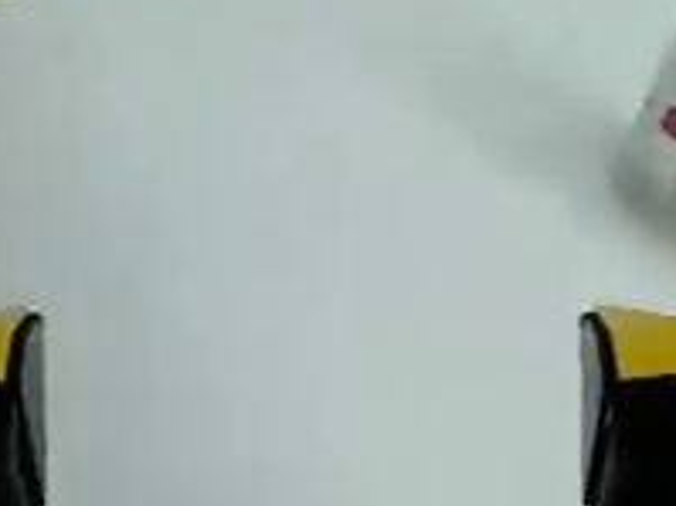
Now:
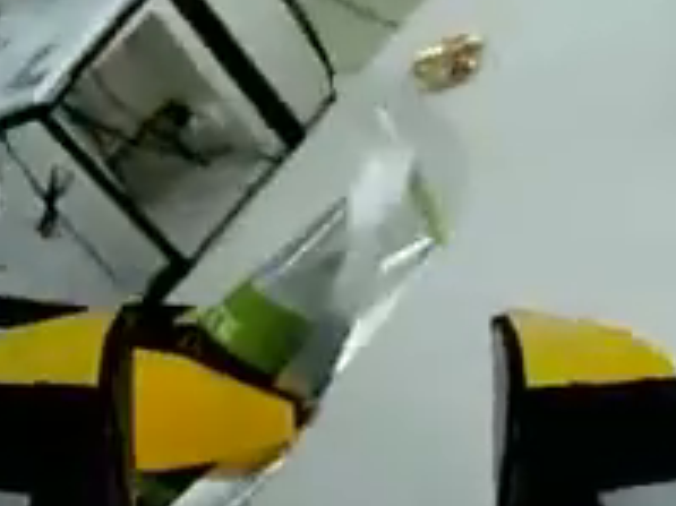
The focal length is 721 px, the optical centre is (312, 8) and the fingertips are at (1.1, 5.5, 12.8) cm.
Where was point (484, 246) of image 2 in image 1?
[129, 23]
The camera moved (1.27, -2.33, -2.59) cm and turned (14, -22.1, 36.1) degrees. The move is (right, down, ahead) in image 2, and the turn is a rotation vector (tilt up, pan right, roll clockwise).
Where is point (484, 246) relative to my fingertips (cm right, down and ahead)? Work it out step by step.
Same point in image 1: (129, 23)
Lens distortion: too large to triangulate
Depth ≈ 35.2 cm
Right of the camera ≈ 8.9 cm
Down from the camera ≈ 12.3 cm
From the fingertips = (right, down, depth) − fingertips = (8.9, 12.3, 35.2) − (1.1, 5.5, 12.8) = (7.8, 6.8, 22.4) cm
Between the fingers? no
